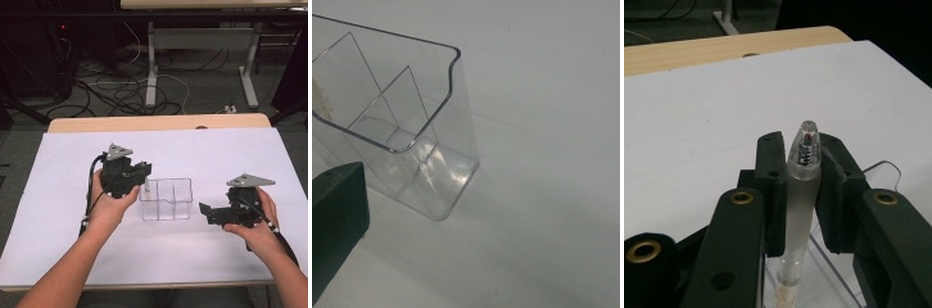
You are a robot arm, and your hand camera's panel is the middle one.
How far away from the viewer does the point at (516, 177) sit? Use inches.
Roughly 8.2 inches.

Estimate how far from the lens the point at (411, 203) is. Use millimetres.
The depth is 187 millimetres.

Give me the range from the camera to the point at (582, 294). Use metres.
Estimated at 0.159 metres.

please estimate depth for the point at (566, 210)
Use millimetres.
The depth is 189 millimetres.

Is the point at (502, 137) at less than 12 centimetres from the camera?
no

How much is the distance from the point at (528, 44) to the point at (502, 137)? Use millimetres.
Just about 131 millimetres.

